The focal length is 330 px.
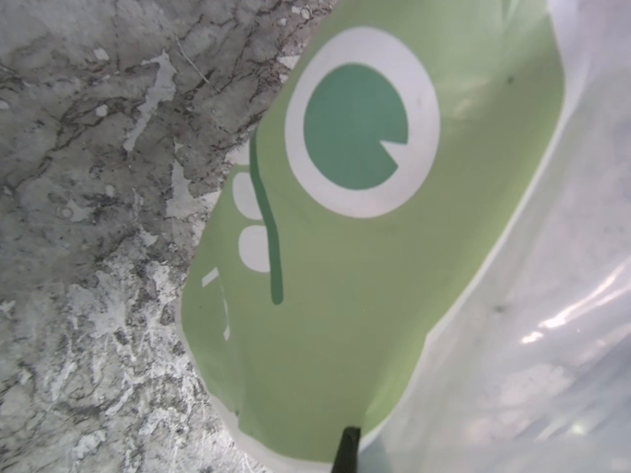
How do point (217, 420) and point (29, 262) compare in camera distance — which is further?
point (217, 420)

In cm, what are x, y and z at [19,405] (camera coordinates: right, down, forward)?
(-13.6, 7.4, 16.7)

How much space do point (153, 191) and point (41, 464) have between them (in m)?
0.134

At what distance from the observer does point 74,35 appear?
0.540ft

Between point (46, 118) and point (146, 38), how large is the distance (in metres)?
0.055

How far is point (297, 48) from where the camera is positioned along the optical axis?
184 mm

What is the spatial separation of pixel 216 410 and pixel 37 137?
149 mm

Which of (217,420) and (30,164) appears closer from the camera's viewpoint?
(30,164)

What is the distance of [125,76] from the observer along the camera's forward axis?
16.9cm

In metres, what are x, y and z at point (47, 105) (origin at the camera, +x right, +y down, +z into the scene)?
(-0.115, -0.053, 0.164)

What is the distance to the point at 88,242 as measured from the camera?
0.170 metres

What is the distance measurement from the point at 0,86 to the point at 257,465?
0.211m

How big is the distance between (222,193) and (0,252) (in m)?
0.096

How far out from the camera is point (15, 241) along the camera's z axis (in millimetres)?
164

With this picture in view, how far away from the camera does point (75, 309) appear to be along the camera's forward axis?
170 millimetres

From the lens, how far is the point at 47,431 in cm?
17.0

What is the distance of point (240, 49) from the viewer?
0.179 meters

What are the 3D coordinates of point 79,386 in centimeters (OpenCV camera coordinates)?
(-11.3, 6.9, 17.2)

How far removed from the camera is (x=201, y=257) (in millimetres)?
178

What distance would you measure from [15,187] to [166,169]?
0.195 feet
